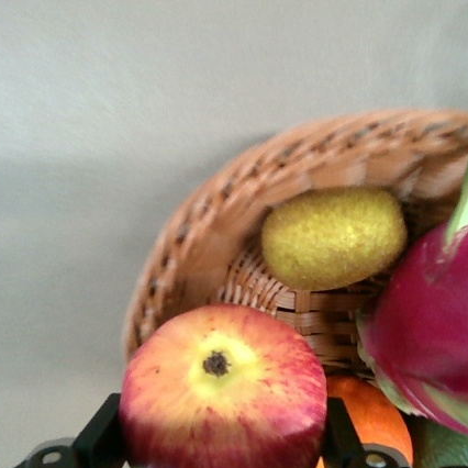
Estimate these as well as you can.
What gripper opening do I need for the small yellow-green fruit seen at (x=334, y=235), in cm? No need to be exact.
4

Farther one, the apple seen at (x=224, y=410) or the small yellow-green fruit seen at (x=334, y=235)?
small yellow-green fruit

